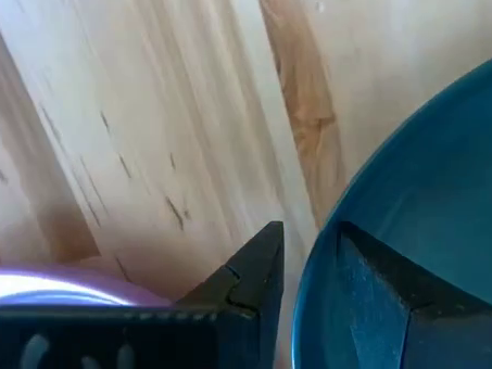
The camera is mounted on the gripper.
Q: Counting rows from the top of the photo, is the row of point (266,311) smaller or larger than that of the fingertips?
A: larger
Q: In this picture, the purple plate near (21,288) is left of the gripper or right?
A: left
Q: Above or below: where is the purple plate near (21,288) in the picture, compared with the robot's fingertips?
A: below
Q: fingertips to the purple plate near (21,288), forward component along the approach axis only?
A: around 1.0 centimetres
